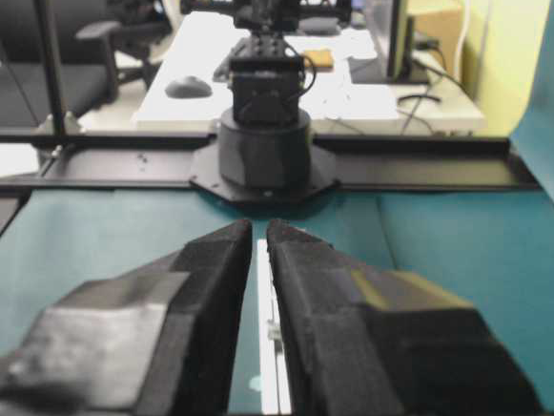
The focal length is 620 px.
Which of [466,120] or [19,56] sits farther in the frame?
[19,56]

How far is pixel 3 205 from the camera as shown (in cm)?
72.2

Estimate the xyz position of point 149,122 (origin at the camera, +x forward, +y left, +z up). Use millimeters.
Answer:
(1043, 212, 142)

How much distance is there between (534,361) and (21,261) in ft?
1.534

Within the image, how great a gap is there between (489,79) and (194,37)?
92.8 cm

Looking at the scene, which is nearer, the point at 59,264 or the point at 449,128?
the point at 59,264

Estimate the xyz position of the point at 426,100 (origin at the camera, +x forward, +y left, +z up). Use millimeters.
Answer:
(1110, -263, 189)

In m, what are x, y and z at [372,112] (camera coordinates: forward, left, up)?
(1.059, -0.160, 0.161)

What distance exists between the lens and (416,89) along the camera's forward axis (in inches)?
45.73

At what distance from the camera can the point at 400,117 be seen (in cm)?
104.4

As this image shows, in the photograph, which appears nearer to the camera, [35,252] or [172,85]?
[35,252]

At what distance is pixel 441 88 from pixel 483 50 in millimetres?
870

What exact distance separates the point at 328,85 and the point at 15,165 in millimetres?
581

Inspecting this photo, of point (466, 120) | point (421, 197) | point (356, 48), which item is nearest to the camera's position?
point (421, 197)

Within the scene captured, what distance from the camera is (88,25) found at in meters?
1.978

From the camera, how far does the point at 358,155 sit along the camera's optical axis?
2.688 feet

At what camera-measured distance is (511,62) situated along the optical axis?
1770 mm

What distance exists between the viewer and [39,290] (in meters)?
0.570

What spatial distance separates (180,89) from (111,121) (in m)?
1.355

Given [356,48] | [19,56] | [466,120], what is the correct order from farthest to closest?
[19,56] > [356,48] > [466,120]

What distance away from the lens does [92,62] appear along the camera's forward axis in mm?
2043

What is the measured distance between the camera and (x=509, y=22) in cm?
177.3

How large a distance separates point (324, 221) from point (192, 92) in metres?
0.564
